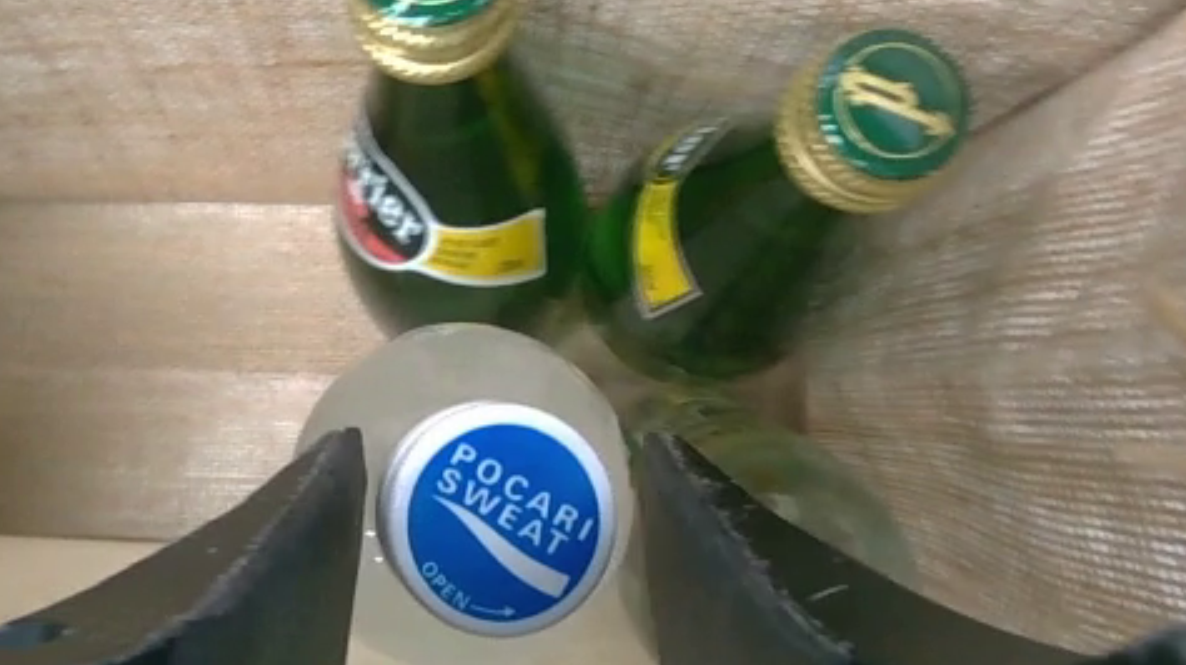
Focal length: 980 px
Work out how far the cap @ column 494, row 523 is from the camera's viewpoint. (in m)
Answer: 0.124 meters
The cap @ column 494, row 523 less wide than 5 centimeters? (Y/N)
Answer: Y
